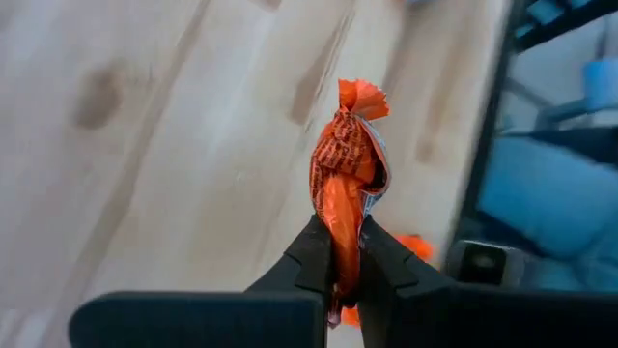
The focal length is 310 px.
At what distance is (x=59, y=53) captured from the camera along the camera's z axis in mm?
164

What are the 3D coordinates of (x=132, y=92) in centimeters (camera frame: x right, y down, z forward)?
(-10.1, -4.7, 17.5)

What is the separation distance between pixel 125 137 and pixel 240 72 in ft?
0.255

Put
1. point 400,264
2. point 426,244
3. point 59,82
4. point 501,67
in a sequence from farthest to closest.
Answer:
point 501,67 > point 426,244 > point 59,82 > point 400,264

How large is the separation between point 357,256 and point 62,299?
16.4cm

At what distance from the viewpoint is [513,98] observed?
0.277 metres

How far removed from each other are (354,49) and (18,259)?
0.232 metres

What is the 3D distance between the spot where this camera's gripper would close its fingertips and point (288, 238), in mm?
97

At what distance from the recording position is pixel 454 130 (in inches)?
9.93

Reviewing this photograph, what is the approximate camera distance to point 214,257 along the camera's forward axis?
0.185 metres

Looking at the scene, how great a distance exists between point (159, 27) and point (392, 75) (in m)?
0.159

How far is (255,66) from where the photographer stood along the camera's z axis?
0.656 ft

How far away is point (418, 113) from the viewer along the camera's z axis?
0.790ft

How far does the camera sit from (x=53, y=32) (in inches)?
6.45

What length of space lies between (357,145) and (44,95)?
17.2cm

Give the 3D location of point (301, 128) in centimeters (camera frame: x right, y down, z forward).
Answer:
(-0.6, -3.2, 20.8)

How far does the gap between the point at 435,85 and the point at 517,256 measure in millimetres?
137

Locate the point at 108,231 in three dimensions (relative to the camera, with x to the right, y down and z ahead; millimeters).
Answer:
(-109, 30, 167)

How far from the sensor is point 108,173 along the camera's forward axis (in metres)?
0.169

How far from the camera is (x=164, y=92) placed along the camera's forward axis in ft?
0.592

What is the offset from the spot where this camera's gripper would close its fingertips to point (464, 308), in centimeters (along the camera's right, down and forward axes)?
(0.9, -0.3, -7.1)

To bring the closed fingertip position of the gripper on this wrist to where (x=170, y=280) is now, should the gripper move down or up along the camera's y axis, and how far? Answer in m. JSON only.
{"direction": "down", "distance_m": 0.040}

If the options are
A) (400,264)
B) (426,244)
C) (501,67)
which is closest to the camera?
(400,264)

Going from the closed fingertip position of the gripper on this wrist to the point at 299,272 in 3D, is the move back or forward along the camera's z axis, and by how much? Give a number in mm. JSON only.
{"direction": "back", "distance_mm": 44}

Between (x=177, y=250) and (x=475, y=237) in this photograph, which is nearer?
(x=177, y=250)

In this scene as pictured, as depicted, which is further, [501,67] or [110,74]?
[501,67]

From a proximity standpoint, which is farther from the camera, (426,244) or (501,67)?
(501,67)
